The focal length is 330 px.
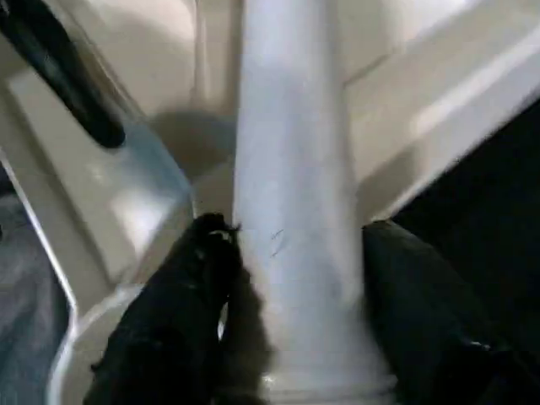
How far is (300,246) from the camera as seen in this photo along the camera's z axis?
9.4 centimetres

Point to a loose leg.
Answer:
[287, 169]

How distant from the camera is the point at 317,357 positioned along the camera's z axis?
0.278ft

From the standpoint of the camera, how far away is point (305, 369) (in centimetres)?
8.4

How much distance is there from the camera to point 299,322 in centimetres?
8.7
